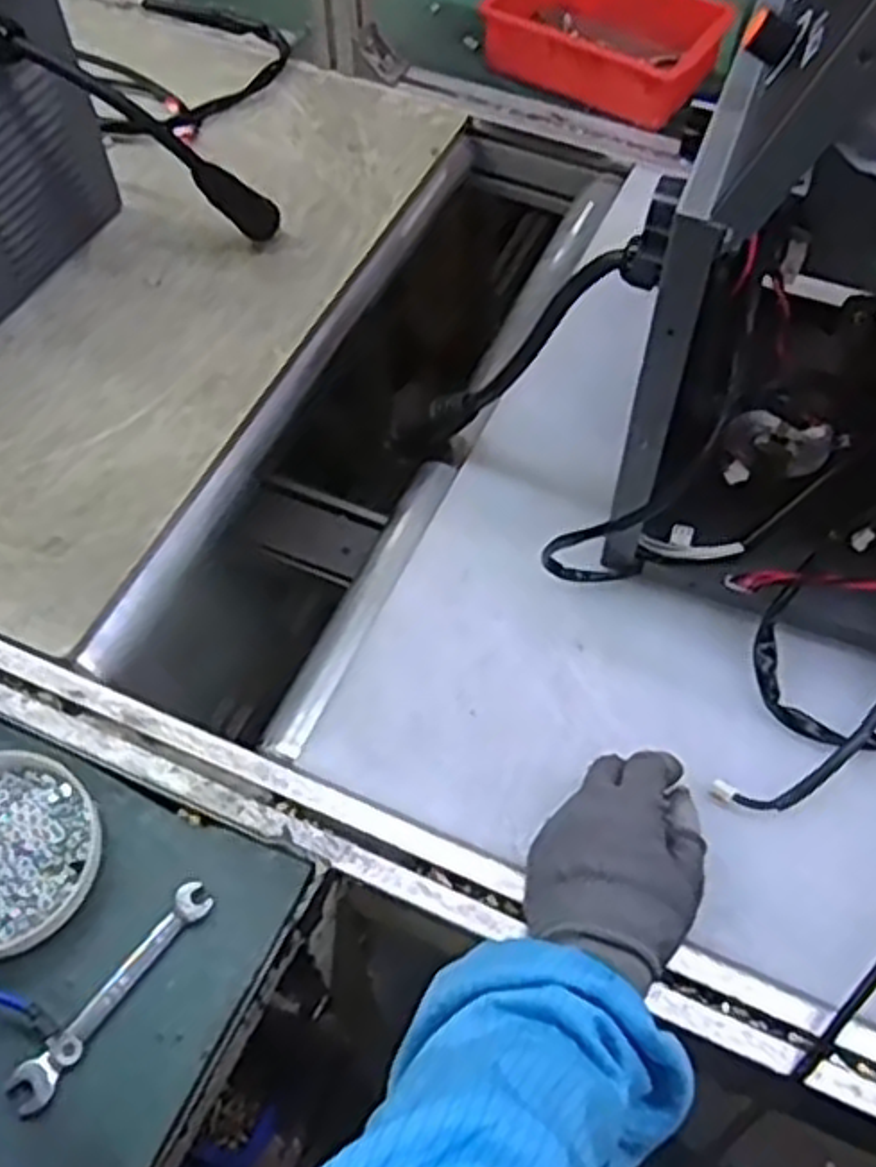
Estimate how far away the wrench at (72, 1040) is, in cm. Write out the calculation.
Edge pixels: (203, 884), (14, 1108)
True size across the view ≈ 14.3 cm
Apparent size = √((203 - 14)² + (1108 - 884)²) = 293 px
Focal length ≈ 1050 px
Distance from the camera = focal length · true size / apparent size = 1050 · 14.3 / 293 = 51.2 cm
